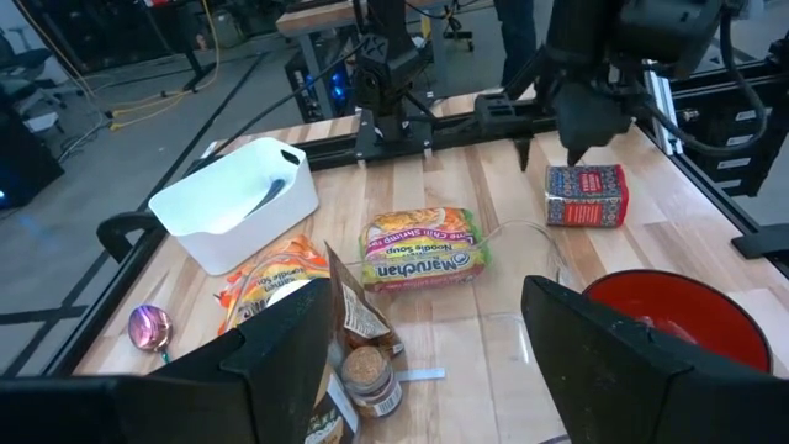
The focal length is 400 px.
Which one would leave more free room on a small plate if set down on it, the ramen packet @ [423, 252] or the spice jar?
the spice jar
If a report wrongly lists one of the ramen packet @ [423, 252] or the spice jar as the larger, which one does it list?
the spice jar
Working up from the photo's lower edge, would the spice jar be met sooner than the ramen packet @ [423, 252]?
yes
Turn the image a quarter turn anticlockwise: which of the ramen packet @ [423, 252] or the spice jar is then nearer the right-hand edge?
the spice jar
